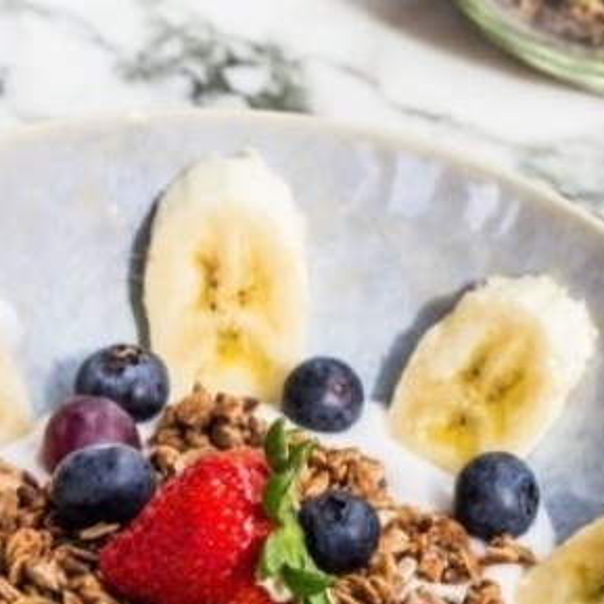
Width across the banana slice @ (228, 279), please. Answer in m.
0.029 m
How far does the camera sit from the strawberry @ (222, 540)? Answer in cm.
47.0 cm
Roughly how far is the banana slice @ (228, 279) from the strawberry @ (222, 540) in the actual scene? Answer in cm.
8.2 cm
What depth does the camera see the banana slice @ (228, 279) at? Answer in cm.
53.8 cm
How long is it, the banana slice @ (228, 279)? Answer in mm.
41 mm
